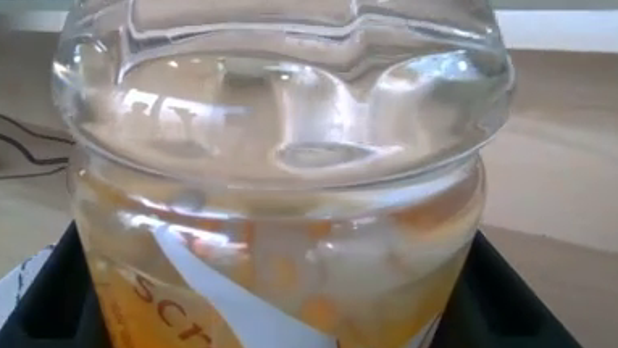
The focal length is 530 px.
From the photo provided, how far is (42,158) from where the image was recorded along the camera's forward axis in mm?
562

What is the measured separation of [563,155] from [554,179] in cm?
1.8

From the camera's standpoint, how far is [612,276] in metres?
0.35

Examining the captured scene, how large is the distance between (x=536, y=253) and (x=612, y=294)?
0.05 metres

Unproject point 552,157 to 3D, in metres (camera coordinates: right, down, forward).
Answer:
(0.152, -0.010, 0.365)

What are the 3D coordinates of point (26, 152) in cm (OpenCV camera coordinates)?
(-33.0, -2.6, 57.4)

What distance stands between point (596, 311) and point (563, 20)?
0.17 meters

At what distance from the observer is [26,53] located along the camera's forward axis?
600mm

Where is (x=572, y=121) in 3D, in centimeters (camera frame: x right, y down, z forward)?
(15.7, -3.1, 35.0)

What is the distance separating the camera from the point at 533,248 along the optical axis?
378 mm

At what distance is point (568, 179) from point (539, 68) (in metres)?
0.08

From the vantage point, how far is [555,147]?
14.24 inches

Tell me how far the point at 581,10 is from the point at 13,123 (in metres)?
0.66

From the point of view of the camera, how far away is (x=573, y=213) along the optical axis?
374 millimetres

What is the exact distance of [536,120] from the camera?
360 mm

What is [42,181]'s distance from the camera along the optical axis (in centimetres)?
50.9

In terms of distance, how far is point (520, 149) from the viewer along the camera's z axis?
37.3 cm
